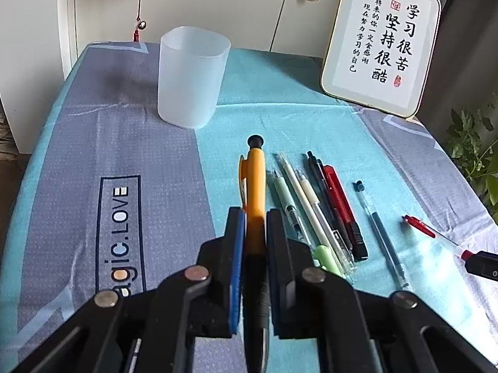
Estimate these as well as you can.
Query: Looking at this photo, what's the depth of the frosted plastic cup?
Result: 29.4 centimetres
Query: The frosted plastic cup less wide than 3.7 centimetres?
Result: no
